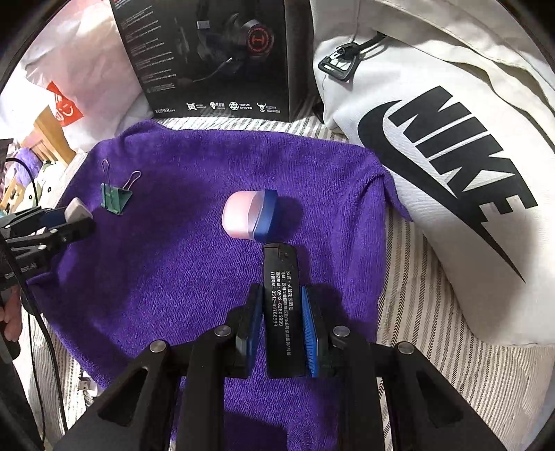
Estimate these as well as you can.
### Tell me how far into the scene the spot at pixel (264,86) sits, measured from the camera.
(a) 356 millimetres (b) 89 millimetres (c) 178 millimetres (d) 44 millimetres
(c) 178 millimetres

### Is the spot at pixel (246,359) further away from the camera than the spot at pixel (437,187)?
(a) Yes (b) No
(b) No

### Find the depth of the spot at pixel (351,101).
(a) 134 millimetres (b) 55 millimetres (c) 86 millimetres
(a) 134 millimetres

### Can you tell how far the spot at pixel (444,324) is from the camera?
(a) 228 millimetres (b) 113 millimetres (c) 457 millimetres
(b) 113 millimetres

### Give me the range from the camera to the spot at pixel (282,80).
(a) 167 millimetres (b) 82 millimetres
(a) 167 millimetres

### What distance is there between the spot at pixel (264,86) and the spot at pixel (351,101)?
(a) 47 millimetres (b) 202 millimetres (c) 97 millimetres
(c) 97 millimetres

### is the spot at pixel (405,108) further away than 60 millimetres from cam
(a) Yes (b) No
(a) Yes

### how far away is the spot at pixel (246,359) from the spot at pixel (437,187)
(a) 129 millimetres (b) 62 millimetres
(a) 129 millimetres

